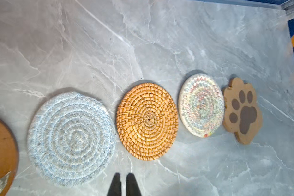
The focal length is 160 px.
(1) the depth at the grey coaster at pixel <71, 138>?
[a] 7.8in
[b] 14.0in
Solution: [a]
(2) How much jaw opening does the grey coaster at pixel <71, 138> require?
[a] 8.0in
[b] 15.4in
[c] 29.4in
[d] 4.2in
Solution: [d]
